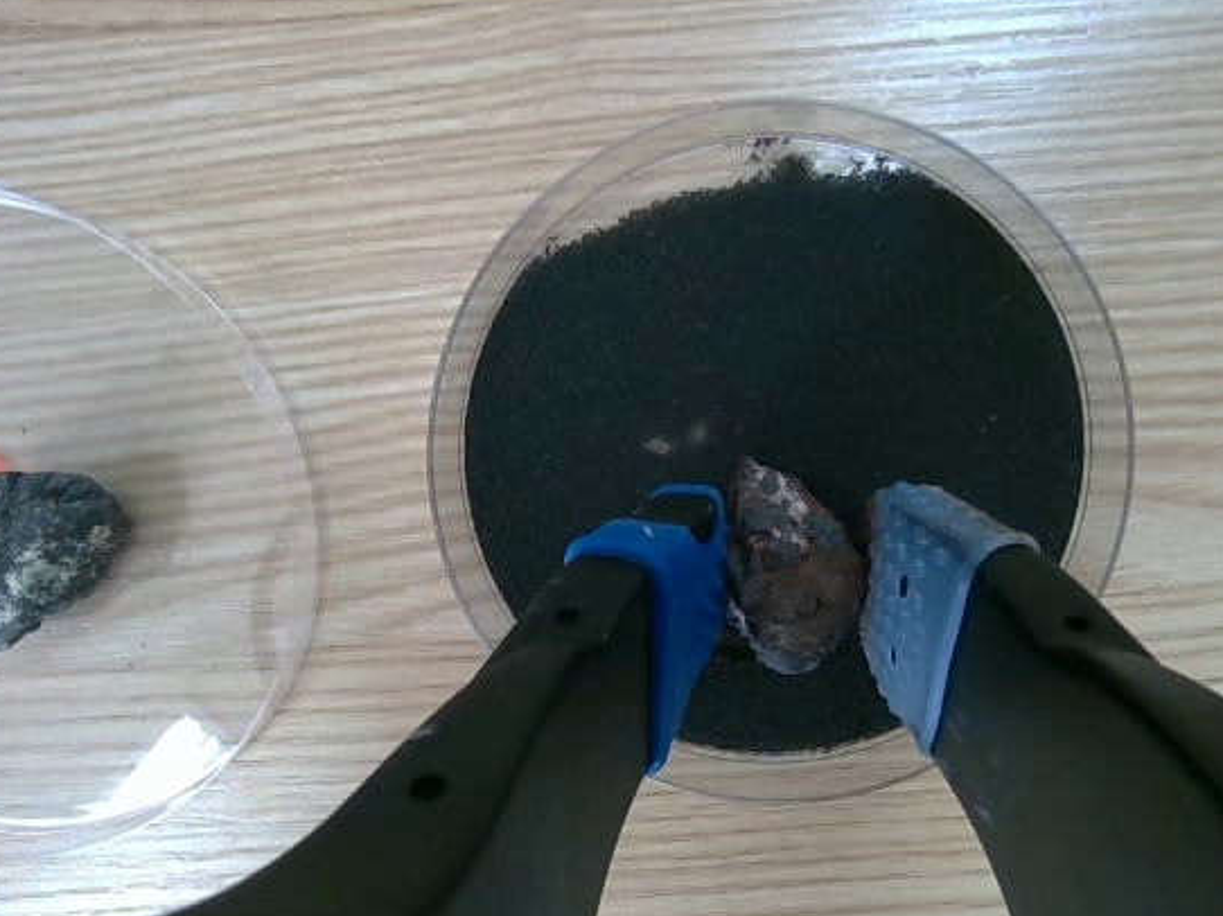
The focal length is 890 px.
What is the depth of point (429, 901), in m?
0.069
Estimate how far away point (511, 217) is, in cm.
12.3
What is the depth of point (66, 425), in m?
0.128
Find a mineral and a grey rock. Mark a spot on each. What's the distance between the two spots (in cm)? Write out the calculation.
Mineral: at (793, 578), depth ≈ 14.8 cm
Grey rock: at (44, 549), depth ≈ 11.4 cm
Offset across the image ≈ 10.1 cm
Depth offset = 14.8 - 11.4 = 3.4 cm
Total distance = √(offset across the image² + depth offset²) = √(10.1² + 3.4²) = 10.7 cm
